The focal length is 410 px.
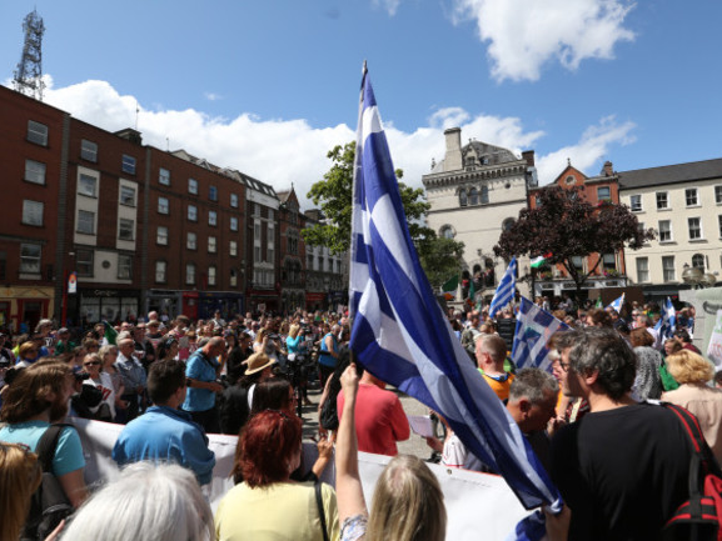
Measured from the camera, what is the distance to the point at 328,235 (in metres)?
23.1

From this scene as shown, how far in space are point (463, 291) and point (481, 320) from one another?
2873 cm

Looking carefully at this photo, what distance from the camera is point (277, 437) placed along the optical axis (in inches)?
81.0

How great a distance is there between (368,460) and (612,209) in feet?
94.0

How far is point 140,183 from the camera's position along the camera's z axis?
31912mm

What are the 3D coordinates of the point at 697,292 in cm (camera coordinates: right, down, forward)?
(829, 55, 972)

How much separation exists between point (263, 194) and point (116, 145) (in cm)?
1738

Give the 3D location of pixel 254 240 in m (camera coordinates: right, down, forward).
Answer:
(-11.45, -3.25, 44.35)

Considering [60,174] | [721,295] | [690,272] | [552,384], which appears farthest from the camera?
[60,174]

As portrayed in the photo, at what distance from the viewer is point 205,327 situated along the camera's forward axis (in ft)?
36.8

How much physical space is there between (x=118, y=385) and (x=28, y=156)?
86.4ft

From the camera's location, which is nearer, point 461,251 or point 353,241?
point 353,241

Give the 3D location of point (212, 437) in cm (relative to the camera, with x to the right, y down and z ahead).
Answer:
(-135, 153, 375)

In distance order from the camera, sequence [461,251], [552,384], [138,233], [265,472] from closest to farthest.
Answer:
[265,472], [552,384], [138,233], [461,251]

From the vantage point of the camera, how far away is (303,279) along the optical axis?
53.2m

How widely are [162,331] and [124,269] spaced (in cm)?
2148

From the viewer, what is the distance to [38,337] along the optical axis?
726 centimetres

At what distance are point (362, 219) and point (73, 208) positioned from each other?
103 ft

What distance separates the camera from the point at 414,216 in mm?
24078

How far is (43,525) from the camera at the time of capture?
219 cm

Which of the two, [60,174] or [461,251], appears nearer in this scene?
[60,174]

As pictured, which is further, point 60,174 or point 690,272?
point 60,174

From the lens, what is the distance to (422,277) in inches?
81.7
